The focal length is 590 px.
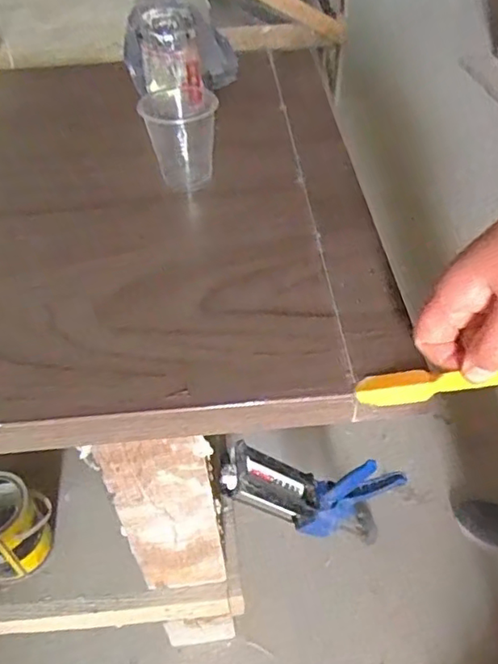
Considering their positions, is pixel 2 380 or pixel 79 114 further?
pixel 79 114

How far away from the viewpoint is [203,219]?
48.5 centimetres

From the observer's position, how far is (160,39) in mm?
567

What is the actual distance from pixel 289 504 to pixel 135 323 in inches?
24.84

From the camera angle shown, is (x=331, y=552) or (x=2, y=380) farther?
(x=331, y=552)

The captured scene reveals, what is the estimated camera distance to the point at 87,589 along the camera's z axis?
1.098m

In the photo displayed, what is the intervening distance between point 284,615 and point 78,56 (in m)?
0.927

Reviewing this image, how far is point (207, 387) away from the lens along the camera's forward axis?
0.360 m

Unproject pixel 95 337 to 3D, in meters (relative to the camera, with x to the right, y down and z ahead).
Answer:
(-0.103, 0.005, 0.396)

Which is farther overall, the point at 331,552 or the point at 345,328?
the point at 331,552

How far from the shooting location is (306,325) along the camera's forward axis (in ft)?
1.308

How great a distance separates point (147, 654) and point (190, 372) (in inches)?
31.87

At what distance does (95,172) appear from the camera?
1.790ft

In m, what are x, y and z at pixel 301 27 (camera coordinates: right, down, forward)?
(0.218, -1.243, 2.522)

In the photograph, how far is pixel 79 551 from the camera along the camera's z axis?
1099 mm

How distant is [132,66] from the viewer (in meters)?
0.596

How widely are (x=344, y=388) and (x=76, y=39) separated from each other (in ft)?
2.153

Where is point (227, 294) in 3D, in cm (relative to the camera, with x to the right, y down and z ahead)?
(-1.5, -2.6, 42.1)

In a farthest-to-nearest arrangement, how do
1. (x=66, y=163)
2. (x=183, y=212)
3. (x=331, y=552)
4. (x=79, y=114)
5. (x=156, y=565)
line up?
1. (x=331, y=552)
2. (x=156, y=565)
3. (x=79, y=114)
4. (x=66, y=163)
5. (x=183, y=212)

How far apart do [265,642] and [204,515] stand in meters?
0.439

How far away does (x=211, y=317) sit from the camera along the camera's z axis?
0.405m

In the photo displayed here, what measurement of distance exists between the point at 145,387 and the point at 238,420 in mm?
61

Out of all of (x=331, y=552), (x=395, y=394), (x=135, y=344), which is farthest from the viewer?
(x=331, y=552)
